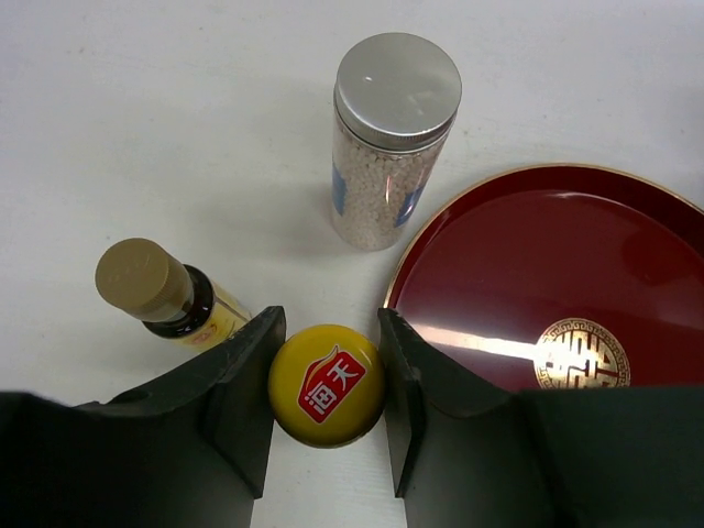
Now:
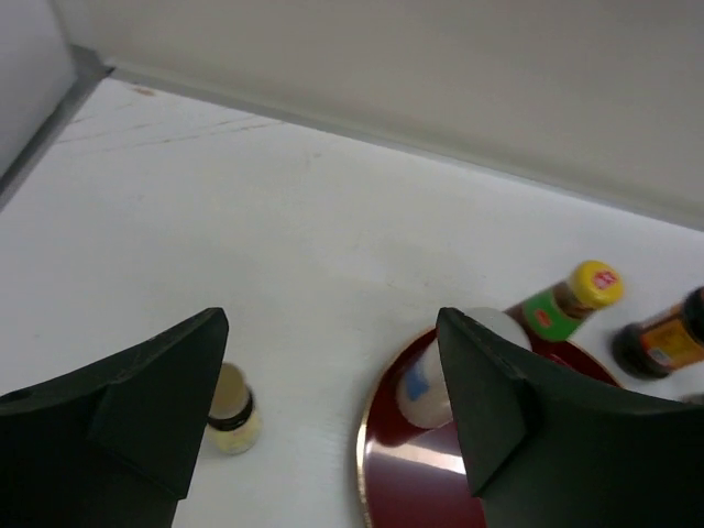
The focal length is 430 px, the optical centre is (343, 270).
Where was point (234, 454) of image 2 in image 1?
hidden
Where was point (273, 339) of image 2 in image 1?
[264, 218]
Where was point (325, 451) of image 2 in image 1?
hidden
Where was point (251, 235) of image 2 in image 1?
[227, 88]
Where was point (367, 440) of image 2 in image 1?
hidden
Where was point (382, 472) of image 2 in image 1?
hidden
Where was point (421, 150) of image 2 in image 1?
out of view
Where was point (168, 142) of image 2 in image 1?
out of view
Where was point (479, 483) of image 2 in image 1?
on the gripper
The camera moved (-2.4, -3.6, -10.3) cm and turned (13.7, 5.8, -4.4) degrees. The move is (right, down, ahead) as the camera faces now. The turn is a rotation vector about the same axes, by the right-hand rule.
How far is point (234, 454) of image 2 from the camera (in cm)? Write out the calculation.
In image 1: hidden, so can't triangulate
Depth ≈ 36.9 cm
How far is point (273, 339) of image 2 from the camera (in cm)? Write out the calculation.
In image 1: (264, 218)
Lens distortion: small
With the camera's turn undone = (264, 218) rotated by (-13.7, -5.8, 4.4) degrees = (218, 314)
Disparity in x = 218 − 273 = -55 px
Pixels from centre = 218 − 343 = -125 px
Depth = (focal length × move right − pixels from centre × move ahead) / disparity = (430 × (-2.4) − (-125) × (-10.3)) / (-55) = (-1032 − 1287.5) / (-55) = -2319.5 / (-55) = 42.2 cm
